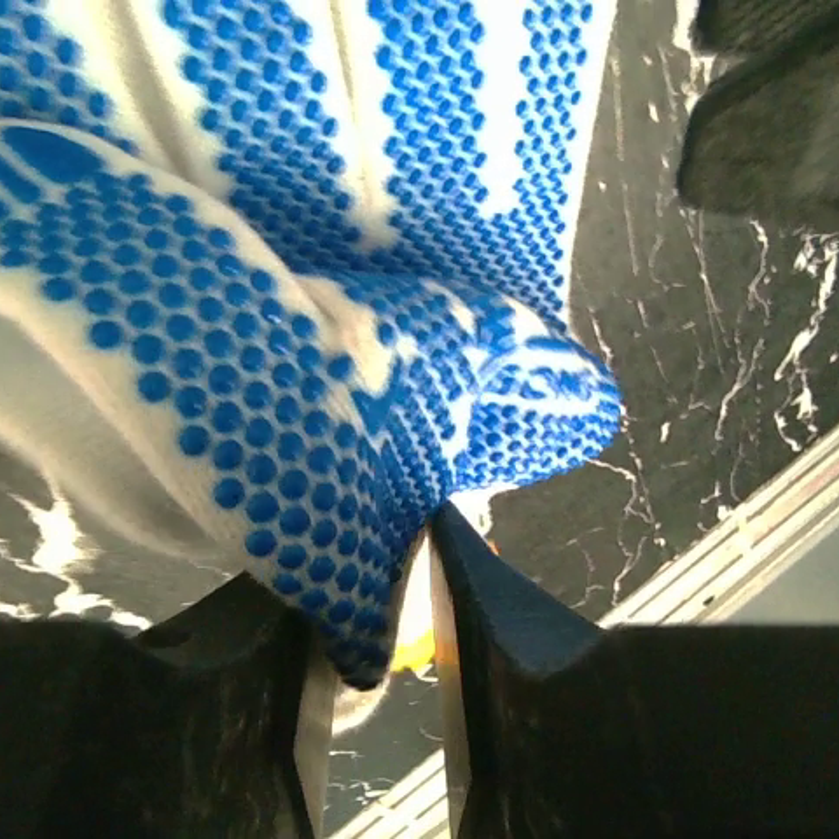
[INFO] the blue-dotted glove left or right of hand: Left
